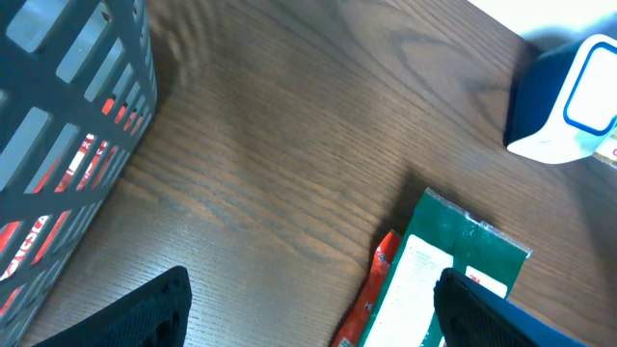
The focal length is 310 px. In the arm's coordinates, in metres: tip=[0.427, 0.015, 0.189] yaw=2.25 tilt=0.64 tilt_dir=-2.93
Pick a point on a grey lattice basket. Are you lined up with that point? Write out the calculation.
Grey lattice basket: at (78, 64)
Spot straight below the gripper: (240, 231)
Error right in the picture ≈ -0.068 m
Error up in the picture ≈ 0.065 m
Picture right, in the arm's axes = (cos(yaw), sin(yaw)) = (cos(2.25), sin(2.25)) = (-0.628, 0.778)
Picture up, in the arm's axes = (-sin(yaw), cos(yaw)) = (-0.778, -0.628)
Move = error right × picture right + error up × picture up = -0.068 × (-0.628, 0.778) + 0.065 × (-0.778, -0.628) = (-0.008, -0.094) m
New position = tip + move = (0.427, 0.015) + (-0.008, -0.094) = (0.419, -0.079) m
Distance to move = √((-0.008)² + (-0.094)²) = 0.094 m
Lined up (within 0.02 m)? 0.094 ≥ 0.02, so no
